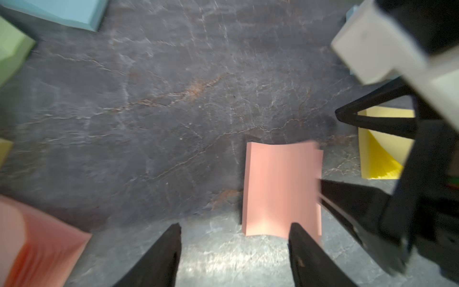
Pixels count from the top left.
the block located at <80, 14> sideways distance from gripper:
0.13m to the left.
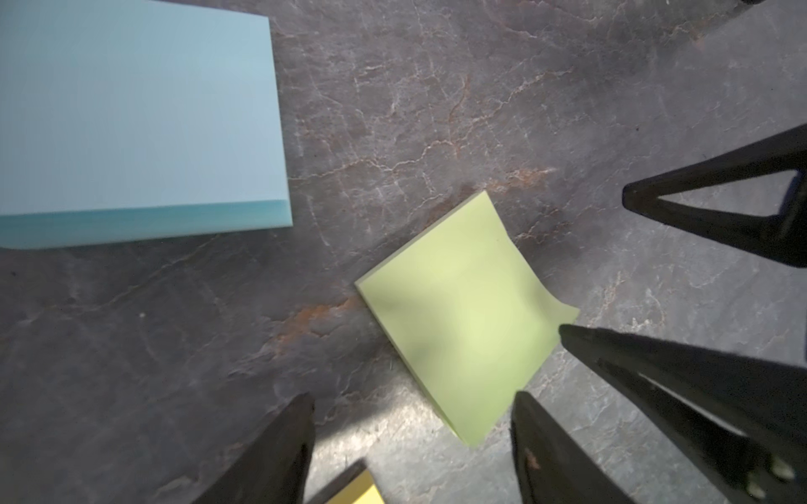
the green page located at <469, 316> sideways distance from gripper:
0.03m to the right.
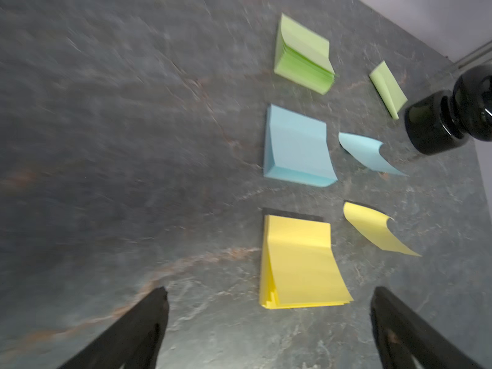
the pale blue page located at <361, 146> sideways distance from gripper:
0.13m to the right.
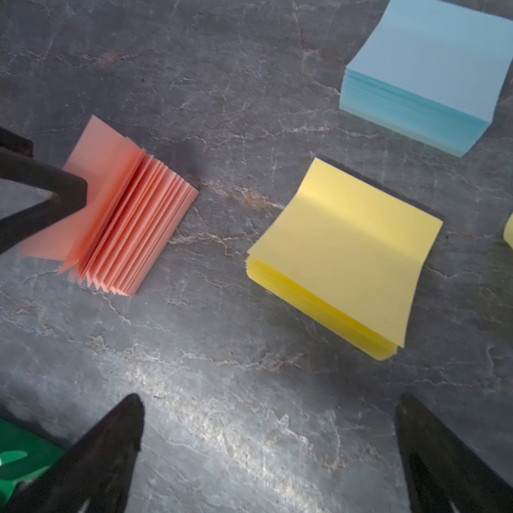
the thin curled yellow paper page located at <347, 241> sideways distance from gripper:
0.04m to the right.
